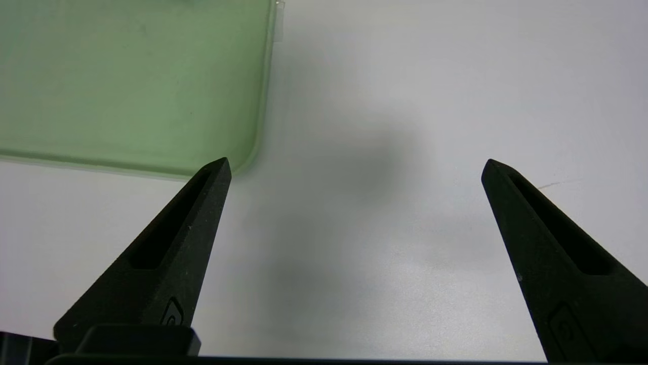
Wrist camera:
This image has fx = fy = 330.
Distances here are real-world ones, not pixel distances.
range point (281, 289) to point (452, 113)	18 cm.
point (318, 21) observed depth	24 cm.
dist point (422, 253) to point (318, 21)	19 cm.
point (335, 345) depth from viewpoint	24 cm.
